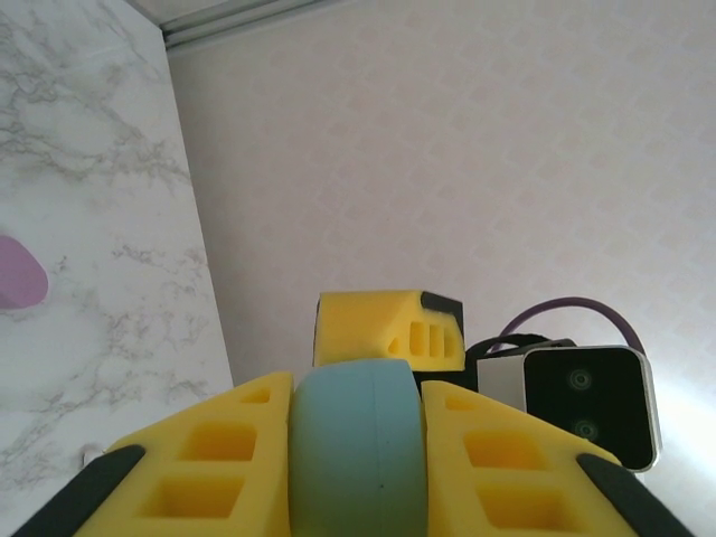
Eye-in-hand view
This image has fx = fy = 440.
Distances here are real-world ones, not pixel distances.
How far is it from the spot at pixel <169, 429> over to the spot at pixel <196, 88>? Roughly is fine. Say it as you would aloud.
=> seventy-nine centimetres
So how far away from us is the spot at pixel <55, 57> in this picture? Roughly is fine. Say it as you would aloud.
=> forty-four centimetres
What's the distance to the spot at pixel <169, 429> from the camera position? Roughly is fine. Say it as you would aloud.
=> seven centimetres
Camera-to-spot at pixel <75, 291> range? Roughly is fine. Say it as you would aloud.
=> forty-one centimetres
